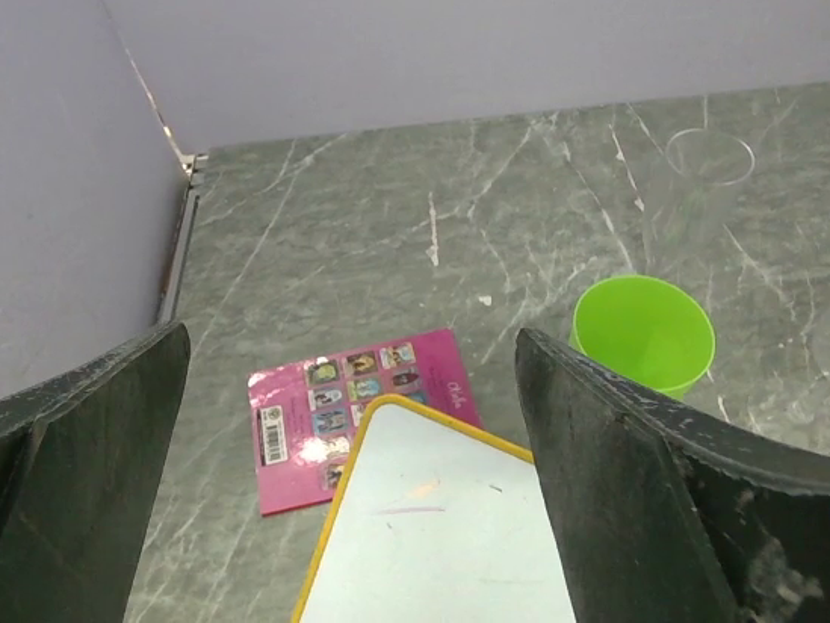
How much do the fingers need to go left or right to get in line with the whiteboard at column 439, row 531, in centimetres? Something like 5.1 centimetres right.
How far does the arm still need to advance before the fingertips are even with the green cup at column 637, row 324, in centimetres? Close to 15.7 centimetres.
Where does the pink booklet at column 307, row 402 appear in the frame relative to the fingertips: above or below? In the frame, the pink booklet at column 307, row 402 is below the fingertips.
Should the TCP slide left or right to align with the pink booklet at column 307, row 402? That's left.
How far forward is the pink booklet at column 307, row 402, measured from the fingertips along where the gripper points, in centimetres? The pink booklet at column 307, row 402: 16.9 centimetres.
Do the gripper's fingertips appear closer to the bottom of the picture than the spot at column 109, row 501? No.
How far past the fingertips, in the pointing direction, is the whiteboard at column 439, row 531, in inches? 1.2 inches ahead.
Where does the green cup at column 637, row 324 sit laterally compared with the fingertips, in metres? It comes to 0.196 metres right.
